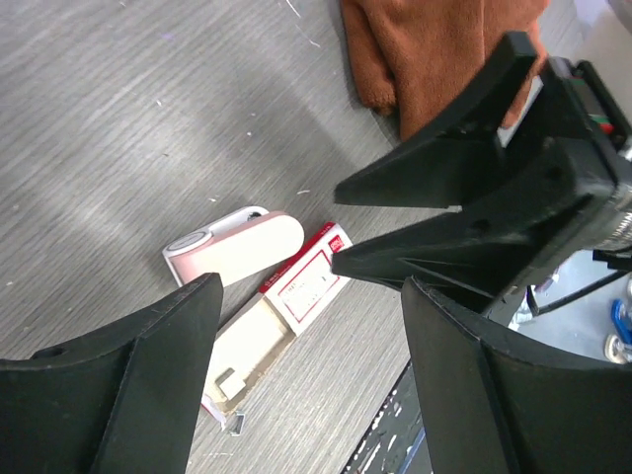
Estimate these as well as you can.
estimated depth of the rust-brown cloth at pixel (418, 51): 25.4 centimeters.
end effector lateral offset to the rust-brown cloth: Right by 6.9 centimeters.
